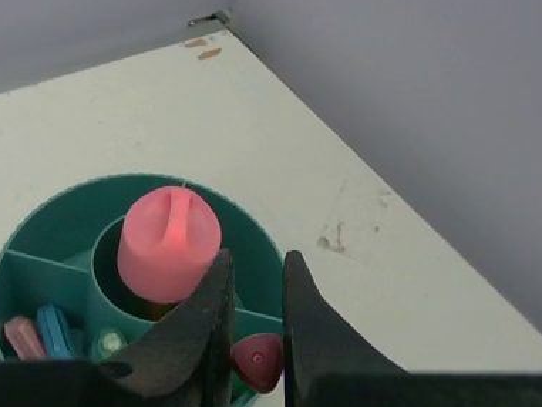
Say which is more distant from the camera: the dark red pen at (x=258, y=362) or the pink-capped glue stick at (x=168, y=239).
pink-capped glue stick
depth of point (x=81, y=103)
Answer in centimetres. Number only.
47.1
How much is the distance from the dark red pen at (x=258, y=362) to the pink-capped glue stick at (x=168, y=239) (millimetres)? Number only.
121
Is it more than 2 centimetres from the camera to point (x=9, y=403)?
Yes.
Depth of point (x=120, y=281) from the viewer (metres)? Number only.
0.254
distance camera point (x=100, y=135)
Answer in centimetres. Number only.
45.5
